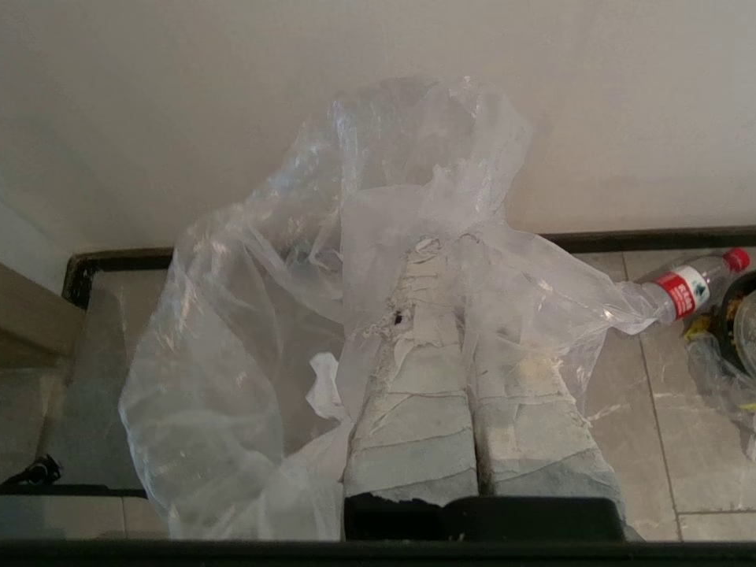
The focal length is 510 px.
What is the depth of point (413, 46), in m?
0.43
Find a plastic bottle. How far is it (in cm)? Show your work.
Position in the image: (678, 290)
Endpoints: (690, 262), (708, 299)
Size in the image = sqrt((708 - 690)^2 + (299 - 262)^2) = 41 px
Real size ≈ 5.5 cm
Distance = focal length * real size / size in the image = 510 * 5.5 / 41 = 68.4 cm
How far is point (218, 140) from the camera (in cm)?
52.8
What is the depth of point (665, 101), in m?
0.50
